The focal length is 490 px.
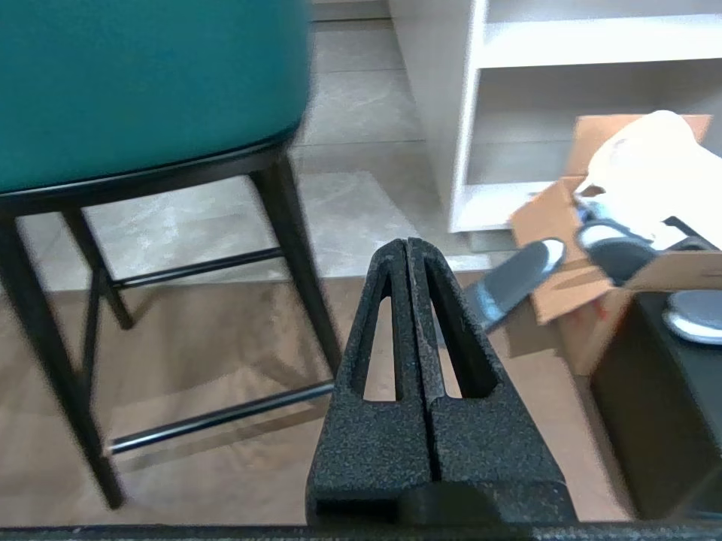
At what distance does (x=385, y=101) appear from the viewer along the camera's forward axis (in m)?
1.677

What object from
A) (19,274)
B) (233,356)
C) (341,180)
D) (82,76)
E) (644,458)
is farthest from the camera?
(341,180)

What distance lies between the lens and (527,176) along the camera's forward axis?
3.708ft

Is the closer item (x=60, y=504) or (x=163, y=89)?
(x=163, y=89)

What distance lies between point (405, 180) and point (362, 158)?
6.62 inches

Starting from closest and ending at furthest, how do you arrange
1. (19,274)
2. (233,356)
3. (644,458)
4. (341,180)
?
(19,274), (644,458), (233,356), (341,180)

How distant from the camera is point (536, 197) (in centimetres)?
94.4

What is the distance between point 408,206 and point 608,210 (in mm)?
533

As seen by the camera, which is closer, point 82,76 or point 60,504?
point 82,76

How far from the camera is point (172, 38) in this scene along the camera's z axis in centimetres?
32.4

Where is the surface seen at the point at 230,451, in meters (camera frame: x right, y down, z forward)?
(-0.212, 0.297, 0.790)

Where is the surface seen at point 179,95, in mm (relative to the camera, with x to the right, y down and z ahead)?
(-132, -128, 355)

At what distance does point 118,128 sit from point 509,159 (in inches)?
39.13

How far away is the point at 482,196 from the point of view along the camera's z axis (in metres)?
1.073

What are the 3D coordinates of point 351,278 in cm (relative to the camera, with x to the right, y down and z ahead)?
(-1.9, 1.8, 106.0)

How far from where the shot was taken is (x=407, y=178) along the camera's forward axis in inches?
52.66

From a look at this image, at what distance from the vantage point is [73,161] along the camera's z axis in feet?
1.222

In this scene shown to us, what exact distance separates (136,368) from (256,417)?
269mm

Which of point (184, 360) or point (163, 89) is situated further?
point (184, 360)

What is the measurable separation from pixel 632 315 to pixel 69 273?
3.750 ft

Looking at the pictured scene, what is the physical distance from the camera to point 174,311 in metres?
1.017

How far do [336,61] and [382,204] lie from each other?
3.248ft

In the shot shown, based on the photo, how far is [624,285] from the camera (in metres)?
0.687
